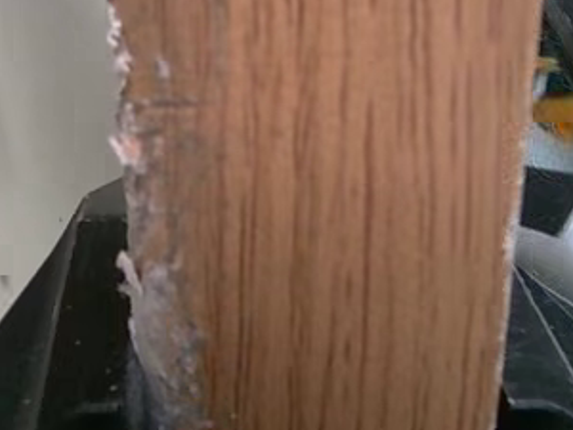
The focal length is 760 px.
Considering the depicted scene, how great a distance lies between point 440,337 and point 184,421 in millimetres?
21

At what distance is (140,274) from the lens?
61mm

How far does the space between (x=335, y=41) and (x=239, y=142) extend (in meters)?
0.01

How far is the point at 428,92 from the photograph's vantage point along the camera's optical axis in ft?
0.19

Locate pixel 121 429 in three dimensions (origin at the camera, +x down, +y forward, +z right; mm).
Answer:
(18, 63, -14)

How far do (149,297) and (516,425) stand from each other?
3.3 centimetres

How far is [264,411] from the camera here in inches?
2.38

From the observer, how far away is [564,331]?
0.07 metres

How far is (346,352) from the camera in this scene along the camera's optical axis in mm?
60

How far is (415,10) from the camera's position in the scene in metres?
0.06

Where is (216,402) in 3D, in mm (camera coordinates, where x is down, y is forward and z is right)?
(15, 60, -6)

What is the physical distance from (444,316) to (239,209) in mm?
18

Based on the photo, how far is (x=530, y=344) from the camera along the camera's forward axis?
7.3cm

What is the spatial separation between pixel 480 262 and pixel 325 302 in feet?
0.04

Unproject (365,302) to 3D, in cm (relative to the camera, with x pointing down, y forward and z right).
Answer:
(0.7, 5.9, 0.6)

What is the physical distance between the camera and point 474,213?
0.194 ft

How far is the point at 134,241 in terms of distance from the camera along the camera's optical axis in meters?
0.06
